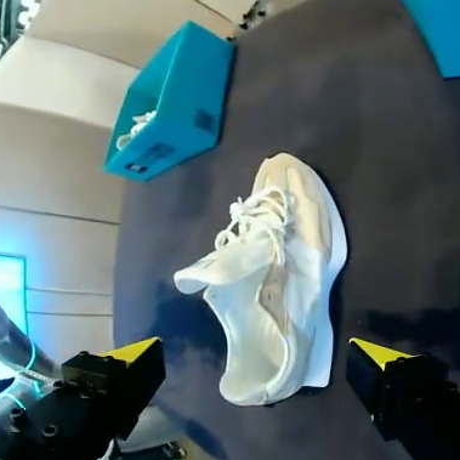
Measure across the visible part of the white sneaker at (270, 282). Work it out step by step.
True size ≈ 15.6 cm
Edges: (211, 307), (346, 251)
Size in pixels = √((346 - 211)² + (307 - 251)²) = 146 px
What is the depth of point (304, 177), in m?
0.27
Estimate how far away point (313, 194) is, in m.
0.26
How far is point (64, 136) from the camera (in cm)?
118.3
